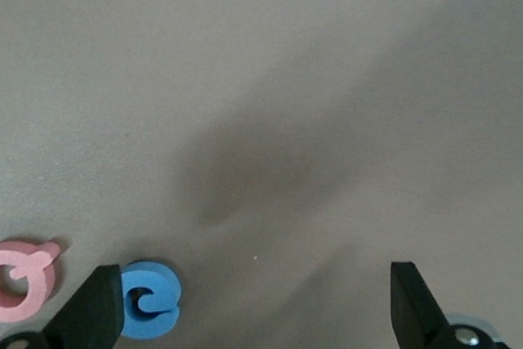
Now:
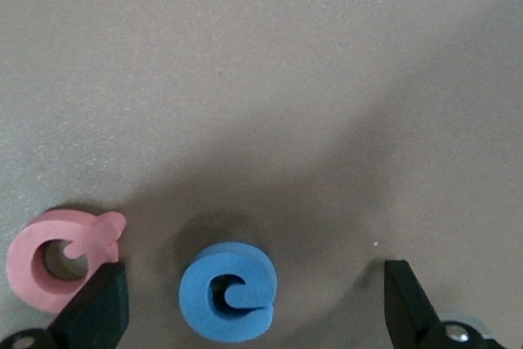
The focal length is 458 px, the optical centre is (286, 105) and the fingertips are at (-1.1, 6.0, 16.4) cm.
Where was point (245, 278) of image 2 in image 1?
[153, 289]
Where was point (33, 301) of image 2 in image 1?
out of view
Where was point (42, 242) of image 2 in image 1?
out of view
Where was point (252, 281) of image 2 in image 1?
[159, 291]
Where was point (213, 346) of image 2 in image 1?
[134, 342]
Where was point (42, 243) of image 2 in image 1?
out of view
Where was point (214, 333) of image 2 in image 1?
[132, 332]
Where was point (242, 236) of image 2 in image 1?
[154, 255]
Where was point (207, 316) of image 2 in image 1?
[126, 320]
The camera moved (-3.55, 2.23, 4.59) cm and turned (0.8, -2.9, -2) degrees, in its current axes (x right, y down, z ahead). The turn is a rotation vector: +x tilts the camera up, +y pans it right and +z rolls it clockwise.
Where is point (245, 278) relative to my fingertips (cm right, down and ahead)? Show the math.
Same point in image 1: (153, 289)
Lens distortion: small
Corrected for the turn = (153, 289) rotated by (-0.8, 2.9, 2) degrees = (171, 290)
Disparity in x = 171 - 245 = -74 px
Pixels from centre = 171 - 286 = -115 px
Depth = (focal length * move right - pixels from centre * move ahead) / disparity = (458 * (-3.55) - (-115) * 4.59) / (-74) = (-1625.9 - (-527.85)) / (-74) = -1098.05 / (-74) = 14.8 cm
Right of the camera = (x - centre x) * depth / focal length = (245 - 286) * 14.8 / 458 = -1.3 cm
Down from the camera = (y - centre y) * depth / focal length = (278 - 105) * 14.8 / 458 = 5.6 cm
From the fingertips = (right, down, depth) - fingertips = (-1.3, 5.6, 14.8) - (-1.1, 6.0, 16.4) = (-0.2, -0.4, -1.6) cm
Would closing now pinch that exact spot? yes
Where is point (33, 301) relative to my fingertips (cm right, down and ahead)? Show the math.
Same point in image 1: out of view, so can't triangulate
Depth by eye ~ 14.6 cm
Right of the camera = (x - centre x) * depth / focal length = (33 - 286) * 14.6 / 458 = -8.1 cm
Down from the camera = (y - centre y) * depth / focal length = (301 - 105) * 14.6 / 458 = 6.2 cm
From the fingertips = (right, down, depth) - fingertips = (-8.1, 6.2, 14.6) - (-1.1, 6.0, 16.4) = (-7.0, 0.2, -1.8) cm
Would closing now pinch that exact spot? no
